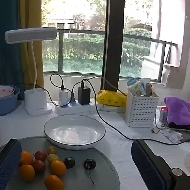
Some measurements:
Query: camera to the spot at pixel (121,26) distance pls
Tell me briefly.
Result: Somewhere near 619 mm.
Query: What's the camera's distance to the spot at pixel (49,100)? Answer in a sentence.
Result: Its depth is about 645 mm.
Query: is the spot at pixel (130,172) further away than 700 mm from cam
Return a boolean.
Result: False
